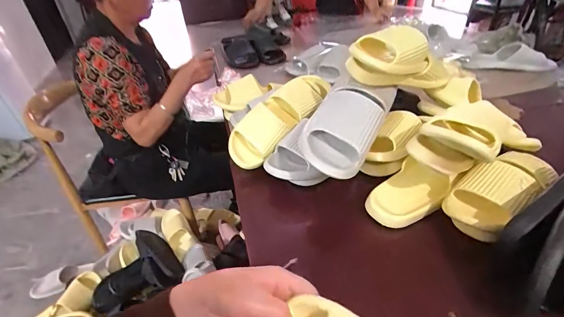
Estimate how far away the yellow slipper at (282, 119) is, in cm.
65.3
